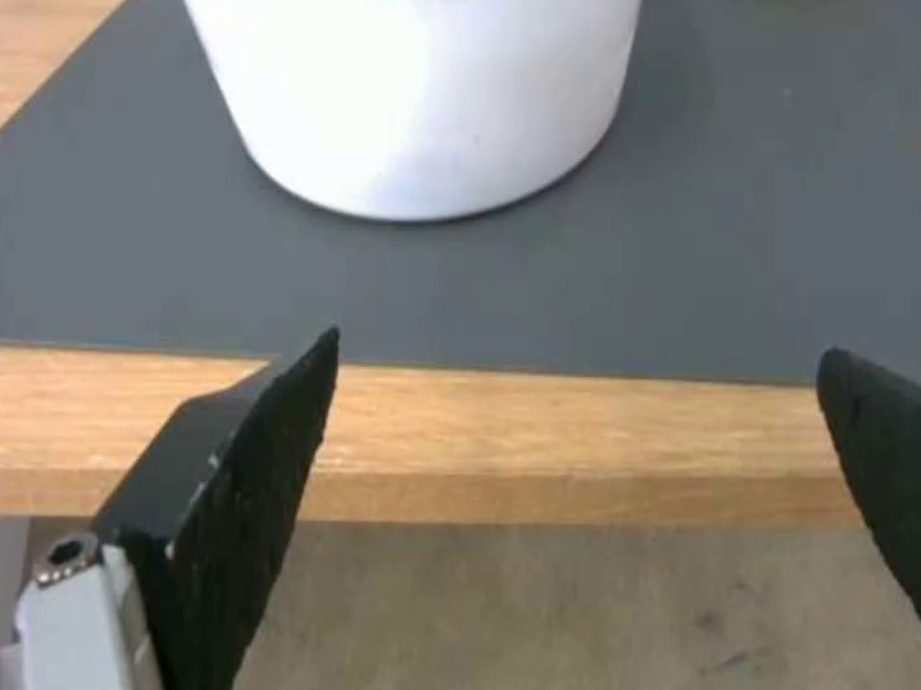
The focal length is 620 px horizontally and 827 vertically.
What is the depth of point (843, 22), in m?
0.386
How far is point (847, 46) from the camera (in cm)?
36.9
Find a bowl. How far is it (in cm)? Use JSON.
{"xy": [414, 71], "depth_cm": 21.3}
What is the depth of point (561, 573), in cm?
102.6
